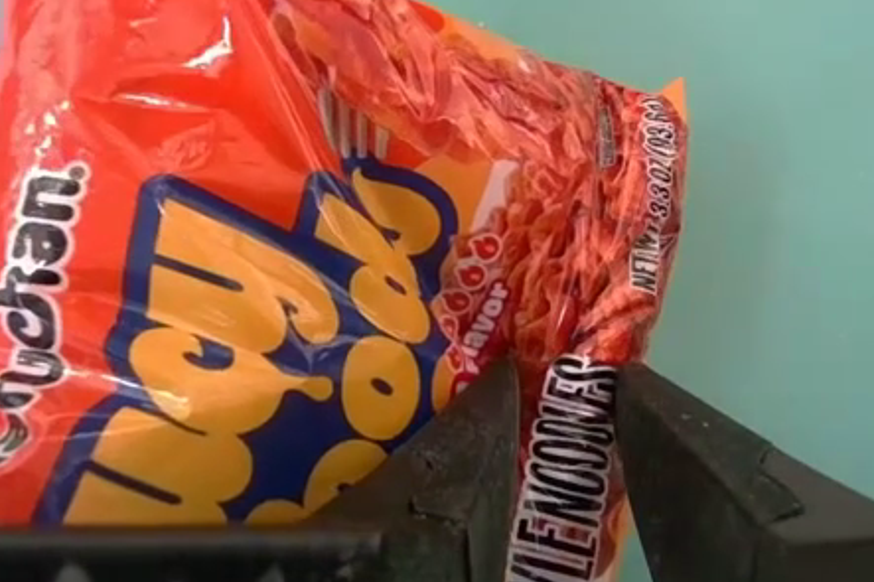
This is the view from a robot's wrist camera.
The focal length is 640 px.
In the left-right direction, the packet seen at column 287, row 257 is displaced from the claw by 4.0 centimeters left.
